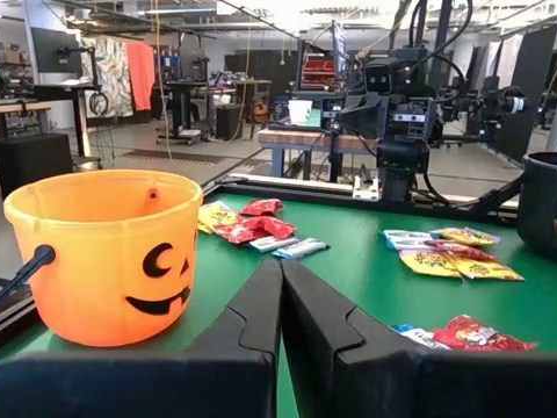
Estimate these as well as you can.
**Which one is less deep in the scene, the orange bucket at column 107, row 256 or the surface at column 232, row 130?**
orange bucket at column 107, row 256

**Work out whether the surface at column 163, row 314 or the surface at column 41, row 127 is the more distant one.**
surface at column 41, row 127

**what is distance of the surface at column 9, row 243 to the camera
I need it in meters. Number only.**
2.4

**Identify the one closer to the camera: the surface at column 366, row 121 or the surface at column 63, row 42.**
surface at column 366, row 121

